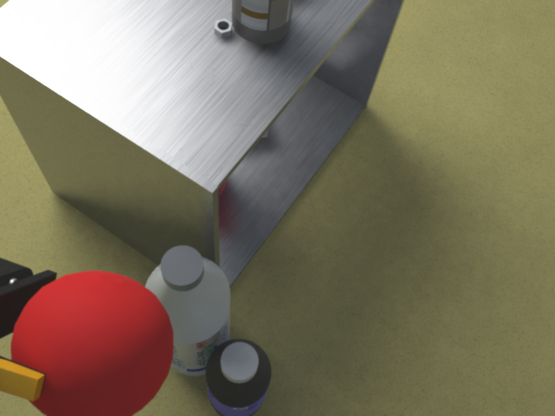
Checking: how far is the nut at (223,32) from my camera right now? 0.471 metres
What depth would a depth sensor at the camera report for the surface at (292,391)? 0.617 metres
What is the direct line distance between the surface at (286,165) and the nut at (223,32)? 0.269 metres
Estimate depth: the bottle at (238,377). 0.487 metres
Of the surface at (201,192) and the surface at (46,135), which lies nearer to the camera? The surface at (201,192)
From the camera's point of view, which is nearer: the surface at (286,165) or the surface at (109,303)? The surface at (109,303)
